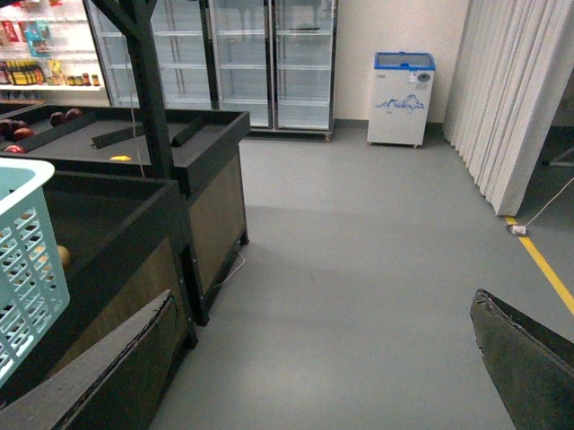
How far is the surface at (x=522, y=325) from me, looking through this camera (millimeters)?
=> 82 mm
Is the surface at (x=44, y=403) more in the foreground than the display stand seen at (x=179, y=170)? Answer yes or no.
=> yes
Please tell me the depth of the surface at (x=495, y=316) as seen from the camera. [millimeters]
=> 89 mm
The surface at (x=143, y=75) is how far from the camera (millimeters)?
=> 832 mm
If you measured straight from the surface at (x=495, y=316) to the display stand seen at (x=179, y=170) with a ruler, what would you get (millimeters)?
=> 958 mm
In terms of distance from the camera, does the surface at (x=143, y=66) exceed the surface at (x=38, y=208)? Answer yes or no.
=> yes
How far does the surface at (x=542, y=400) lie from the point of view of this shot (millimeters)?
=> 76 mm
